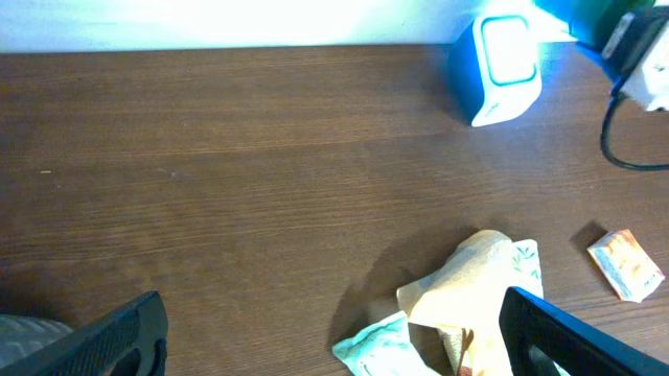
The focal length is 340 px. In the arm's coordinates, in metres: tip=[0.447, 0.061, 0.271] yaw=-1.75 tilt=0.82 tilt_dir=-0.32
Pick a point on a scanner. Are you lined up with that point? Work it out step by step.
Scanner: at (502, 63)
Spot straight below the gripper: (292, 310)
Error right in the picture ≈ 0.240 m
Error up in the picture ≈ 0.291 m
Picture right, in the arm's axes = (cos(yaw), sin(yaw)) = (cos(-1.75), sin(-1.75)) = (-0.178, -0.984)
Picture up, in the arm's axes = (-sin(yaw), cos(yaw)) = (0.984, -0.178)
Move = error right × picture right + error up × picture up = 0.240 × (-0.178, -0.984) + 0.291 × (0.984, -0.178) = (0.244, -0.288) m
Goal = tip + move = (0.447, 0.061) + (0.244, -0.288) = (0.691, -0.227) m
Distance to move = √(0.244² + (-0.288)²) = 0.377 m
Lined up (within 0.02 m)? 0.377 ≥ 0.02, so no
